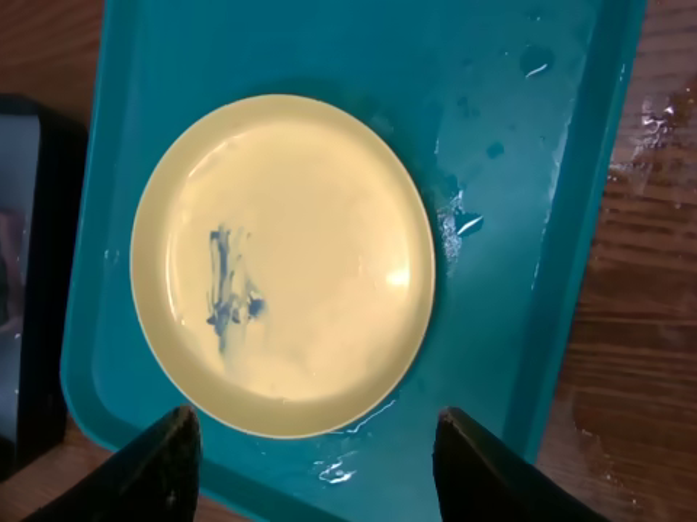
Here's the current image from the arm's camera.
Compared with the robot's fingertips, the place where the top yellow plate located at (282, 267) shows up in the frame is higher.
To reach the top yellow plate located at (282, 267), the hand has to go left.
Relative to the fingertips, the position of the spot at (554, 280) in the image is higher.
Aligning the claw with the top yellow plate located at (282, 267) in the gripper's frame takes 0.02 m to the left and 0.05 m down.
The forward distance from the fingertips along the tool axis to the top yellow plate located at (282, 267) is 0.17 m.
